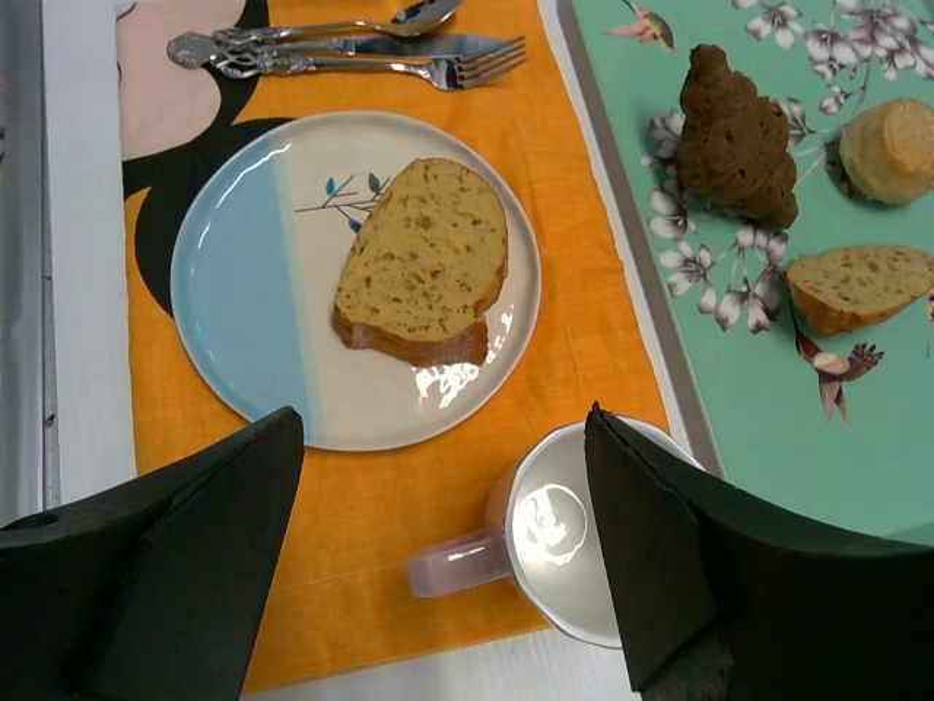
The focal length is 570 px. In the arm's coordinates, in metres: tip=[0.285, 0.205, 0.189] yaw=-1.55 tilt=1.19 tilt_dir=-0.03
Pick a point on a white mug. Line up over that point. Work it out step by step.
White mug: at (540, 541)
Spot straight below the gripper: (415, 481)
Offset right in the picture ~ 0.068 m
Offset up in the picture ~ -0.031 m
Picture right, in the arm's axes = (cos(yaw), sin(yaw)) = (cos(-1.55), sin(-1.55)) = (0.021, -1.000)
Picture up, in the arm's axes = (-sin(yaw), cos(yaw)) = (1.000, 0.021)
Move = offset right * picture right + offset up * picture up = 0.068 * (0.021, -1.000) + (-0.031) * (1.000, 0.021) = (-0.030, -0.069) m
New position = tip + move = (0.285, 0.205) + (-0.030, -0.069) = (0.255, 0.136) m
Length of the move = sqrt((-0.030)**2 + (-0.069)**2) = 0.075 m
Lined up to begin with (within 0.02 m)? 0.075 >= 0.02, so no
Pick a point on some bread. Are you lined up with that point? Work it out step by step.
Bread: at (423, 276)
Spot straight below the gripper: (415, 481)
Offset right in the picture ~ 0.000 m
Offset up in the picture ~ 0.107 m
Picture right, in the arm's axes = (cos(yaw), sin(yaw)) = (cos(-1.55), sin(-1.55)) = (0.021, -1.000)
Picture up, in the arm's axes = (-sin(yaw), cos(yaw)) = (1.000, 0.021)
Move = offset right * picture right + offset up * picture up = 0.000 * (0.021, -1.000) + 0.107 * (1.000, 0.021) = (0.107, 0.002) m
New position = tip + move = (0.285, 0.205) + (0.107, 0.002) = (0.392, 0.207) m
Length of the move = sqrt(0.107**2 + 0.002**2) = 0.107 m
Lined up (within 0.02 m)? 0.107 >= 0.02, so no
